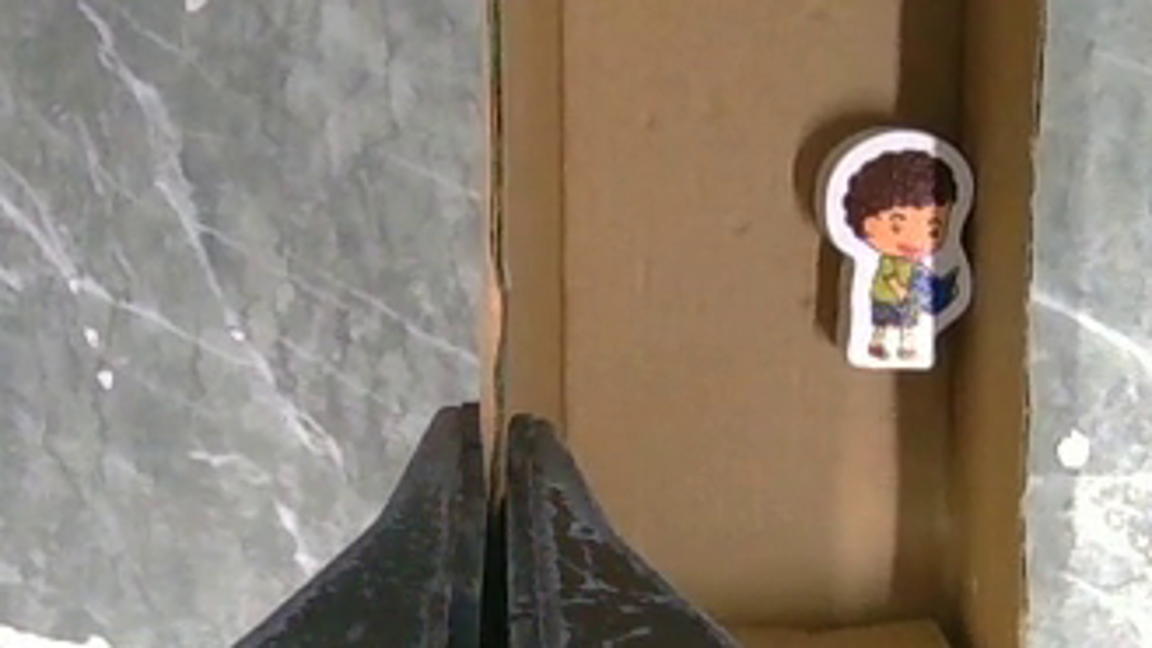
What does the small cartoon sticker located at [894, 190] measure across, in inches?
Close to 1.0in.

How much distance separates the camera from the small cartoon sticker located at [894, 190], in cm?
28.4cm.

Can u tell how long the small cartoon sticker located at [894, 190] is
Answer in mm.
Roughly 50mm at its longest.

